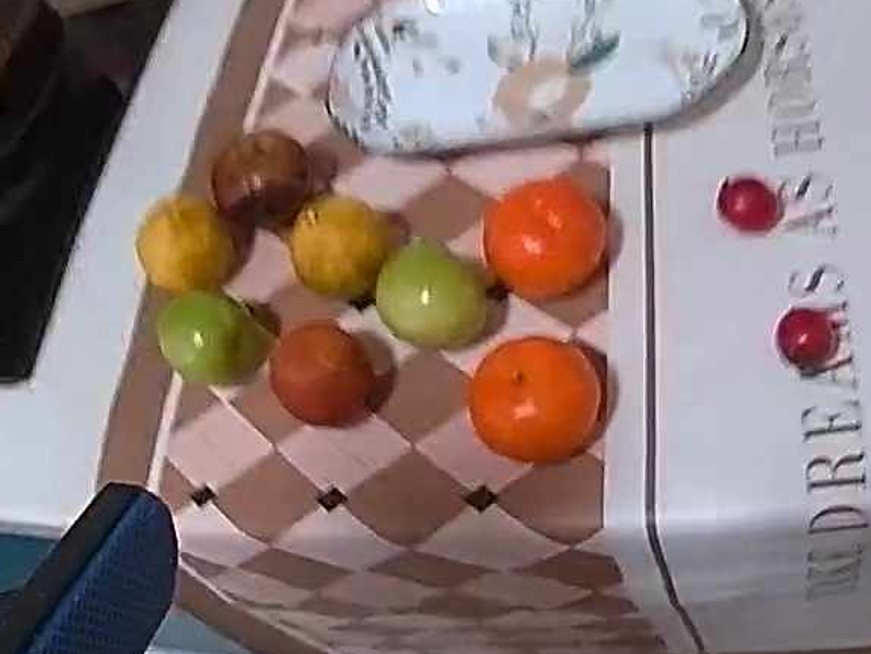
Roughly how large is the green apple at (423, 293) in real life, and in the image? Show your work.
Real size ≈ 6.4 cm
Opposite edges: (380, 272), (484, 324)
Size in pixels = √((484 - 380)² + (324 - 272)²) = 116 px
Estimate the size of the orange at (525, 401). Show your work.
Real size ≈ 6.5 cm
Opposite edges: (469, 401), (601, 401)
Size in pixels = 601 - 469 = 132 px
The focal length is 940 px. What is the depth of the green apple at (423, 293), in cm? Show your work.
Depth = focal length × real size / size in pixels = 940 × 6.4 / 116 = 51.9 cm
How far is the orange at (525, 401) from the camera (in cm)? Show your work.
Depth = focal length × real size / size in pixels = 940 × 6.5 / 132 = 46.3 cm
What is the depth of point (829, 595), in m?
0.536
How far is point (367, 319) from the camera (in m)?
0.542
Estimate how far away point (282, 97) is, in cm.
67.6
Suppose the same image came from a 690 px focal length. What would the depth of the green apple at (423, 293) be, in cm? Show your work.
Depth = focal length × real size / size in pixels = 690 × 6.4 / 116 = 38.1 cm
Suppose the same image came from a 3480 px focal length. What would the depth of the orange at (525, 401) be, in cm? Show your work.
Depth = focal length × real size / size in pixels = 3480 × 6.5 / 132 = 171.4 cm
